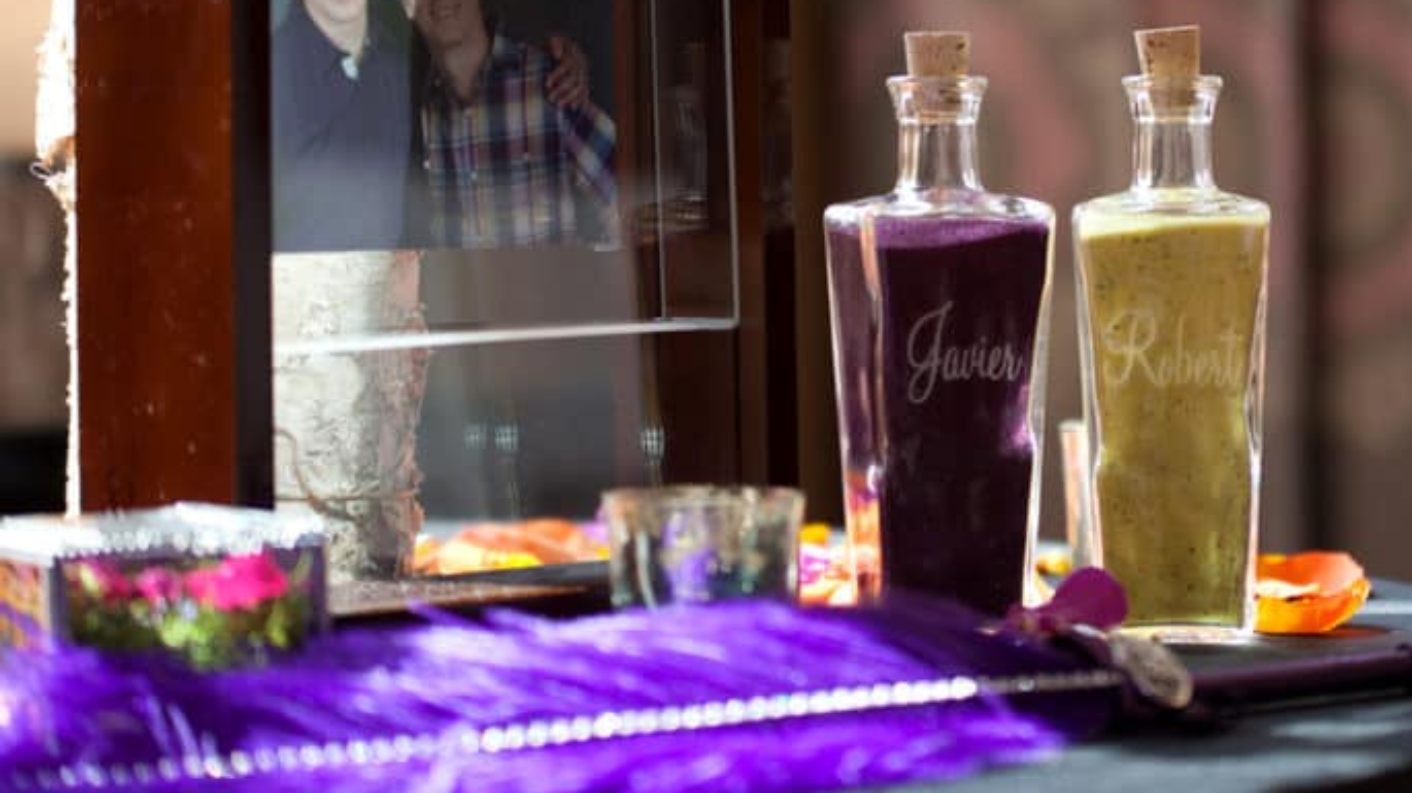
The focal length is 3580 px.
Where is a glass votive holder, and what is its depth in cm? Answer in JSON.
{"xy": [701, 542], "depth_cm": 122.1}
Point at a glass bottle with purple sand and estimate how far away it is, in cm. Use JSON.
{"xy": [943, 353], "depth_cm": 133.9}
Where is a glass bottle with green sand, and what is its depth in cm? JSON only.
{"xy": [1173, 359], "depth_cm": 137.1}
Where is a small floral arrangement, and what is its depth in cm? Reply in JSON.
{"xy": [190, 606], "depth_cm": 118.8}
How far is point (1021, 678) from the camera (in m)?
1.193
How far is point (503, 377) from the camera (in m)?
1.380
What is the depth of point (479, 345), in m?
1.377
